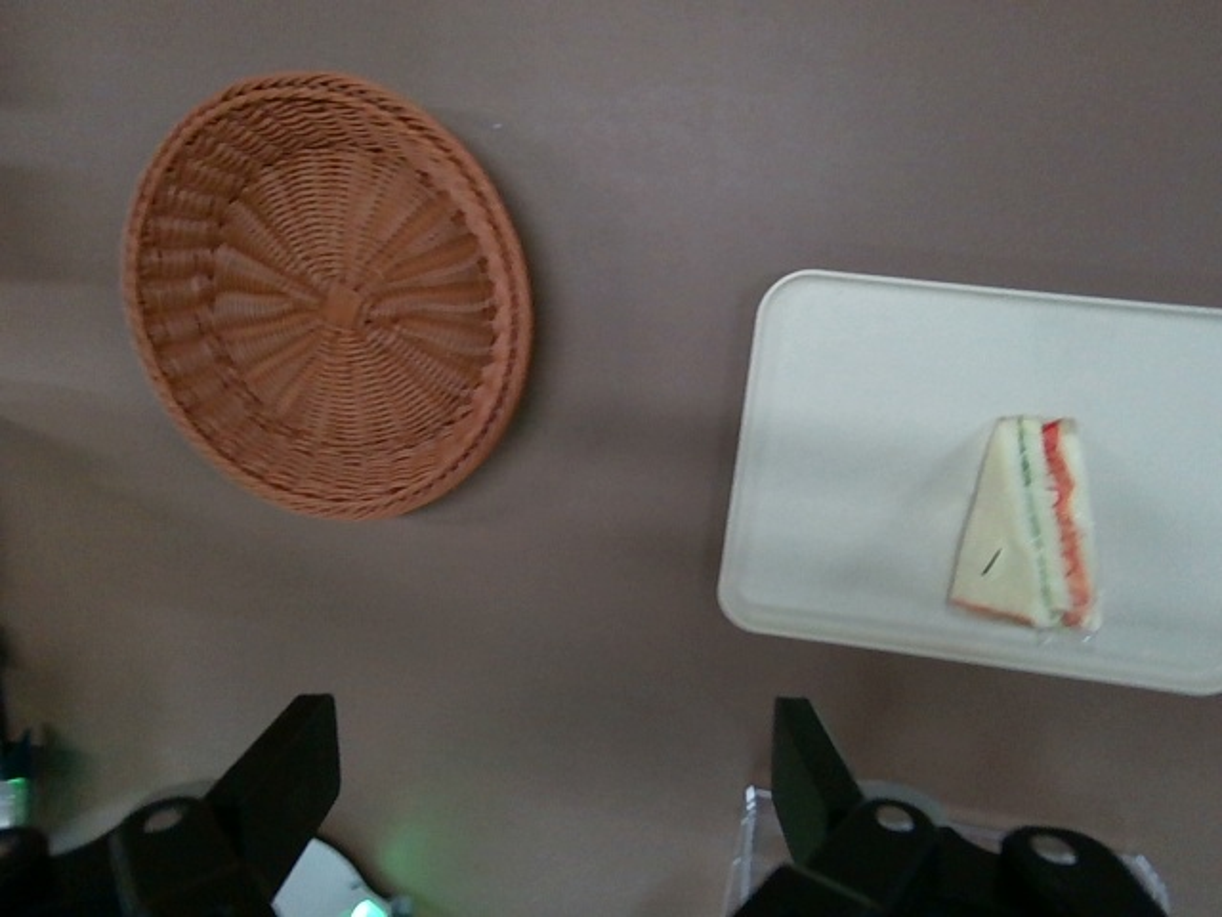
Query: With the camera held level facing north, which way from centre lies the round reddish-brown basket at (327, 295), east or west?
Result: west
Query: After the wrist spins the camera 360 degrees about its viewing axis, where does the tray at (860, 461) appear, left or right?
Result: right
